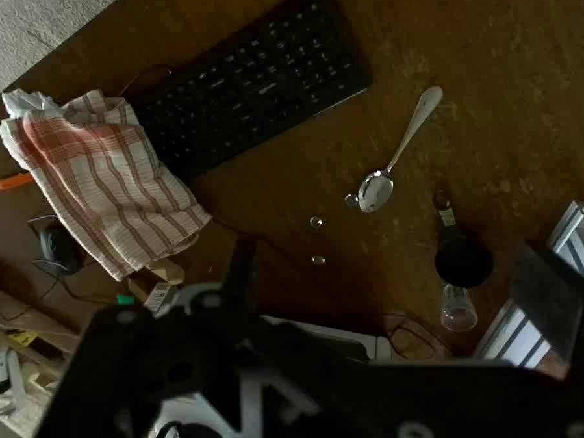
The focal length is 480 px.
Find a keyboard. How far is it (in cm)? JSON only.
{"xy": [285, 69], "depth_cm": 58.8}
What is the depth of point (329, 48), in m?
0.56
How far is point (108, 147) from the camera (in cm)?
63.0
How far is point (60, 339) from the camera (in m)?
0.99
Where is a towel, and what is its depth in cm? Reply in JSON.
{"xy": [129, 211], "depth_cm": 69.6}
